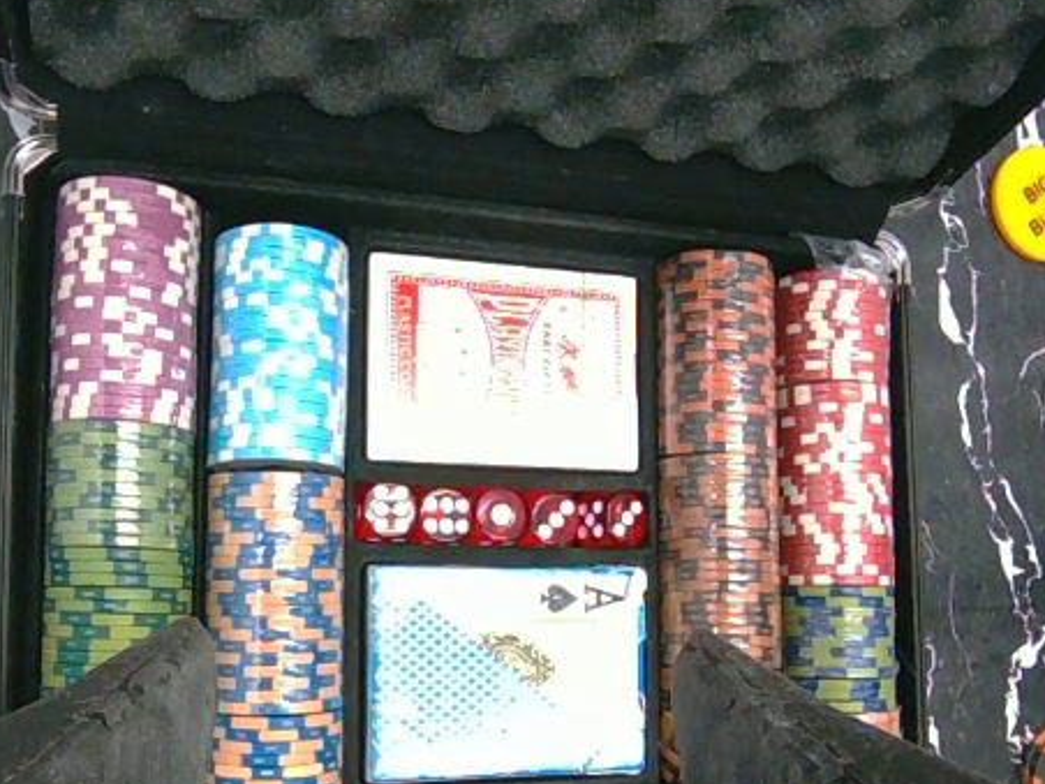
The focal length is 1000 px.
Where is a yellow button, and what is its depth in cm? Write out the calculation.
Pixel: (1041, 206)
Edges: (1041, 146), (1041, 260)
Size in pixels = 260 - 146 = 114 px
Physical size ≈ 4.8 cm
Depth = focal length * physical size / size in pixels = 1000 * 4.8 / 114 = 42.1 cm
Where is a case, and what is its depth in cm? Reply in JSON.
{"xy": [613, 202], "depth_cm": 31.9}
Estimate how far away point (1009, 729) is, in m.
0.393
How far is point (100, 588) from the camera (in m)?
0.260
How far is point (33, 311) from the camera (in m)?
0.281
